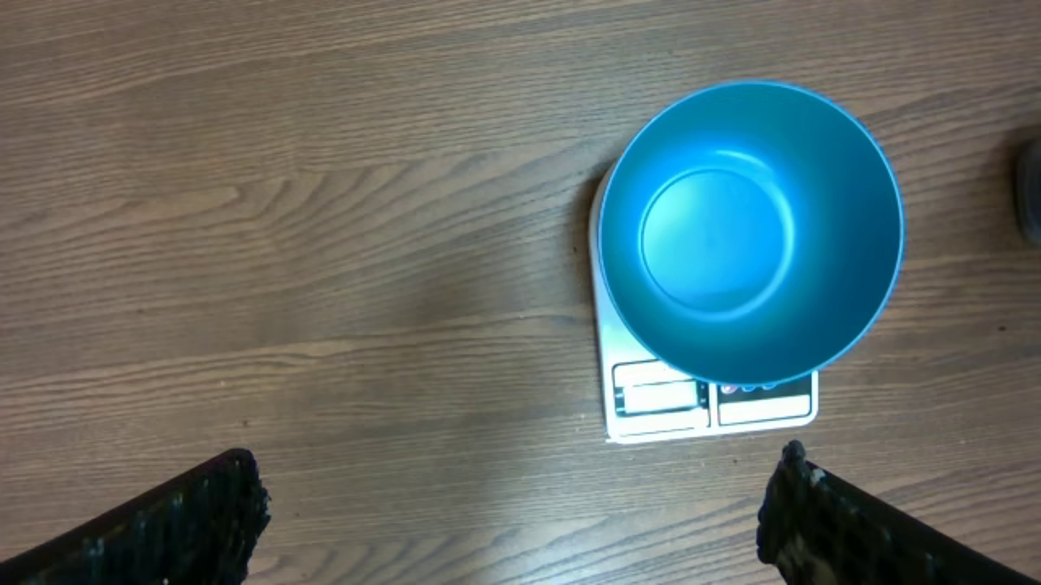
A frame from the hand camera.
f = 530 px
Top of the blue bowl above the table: 10.0 cm
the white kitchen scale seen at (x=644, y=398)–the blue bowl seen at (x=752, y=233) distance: 13.7 cm
